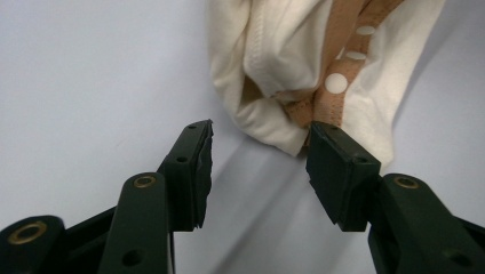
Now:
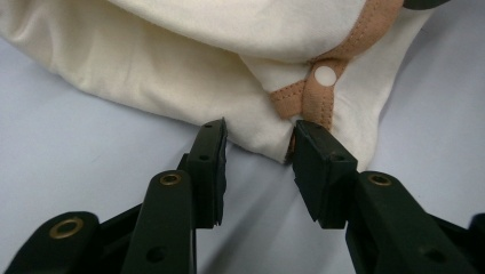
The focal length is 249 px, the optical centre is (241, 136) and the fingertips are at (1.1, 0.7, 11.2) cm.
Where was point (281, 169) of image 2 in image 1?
[294, 163]
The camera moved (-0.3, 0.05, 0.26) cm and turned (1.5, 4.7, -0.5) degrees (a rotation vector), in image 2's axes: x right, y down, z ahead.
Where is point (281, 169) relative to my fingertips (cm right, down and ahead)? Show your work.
Match in image 1: (294, 163)
Lens distortion: small
Without the rotation = (294, 163) rotated by (-1.5, -4.7, 0.5) degrees = (273, 170)
Shift in x = 273 - 281 = -8 px, too small to triangulate
Estimated depth ≈ 11.0 cm
Right of the camera = (x - centre x) · depth / focal length = (281 - 241) · 11.0 / 249 = 1.8 cm
Down from the camera = (y - centre y) · depth / focal length = (169 - 136) · 11.0 / 249 = 1.5 cm
Offset = (right, down, depth) - fingertips = (1.8, 1.5, 11.0) - (1.1, 0.7, 11.2) = (0.7, 0.8, -0.2) cm
Between the fingers? yes
